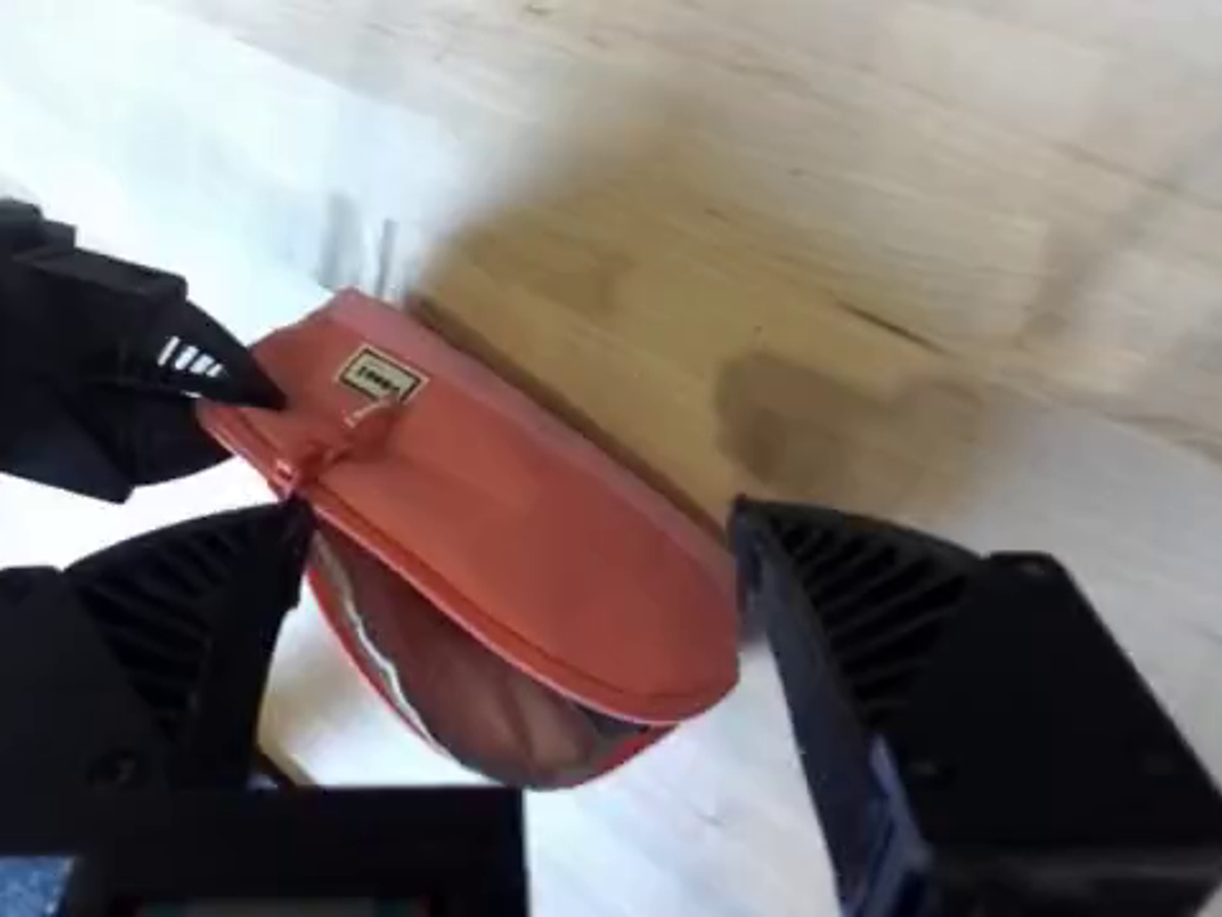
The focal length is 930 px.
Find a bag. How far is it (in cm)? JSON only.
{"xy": [520, 584], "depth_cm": 31.0}
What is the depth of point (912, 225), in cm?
29.5
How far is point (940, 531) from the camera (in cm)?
30.8
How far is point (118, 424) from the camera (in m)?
0.36
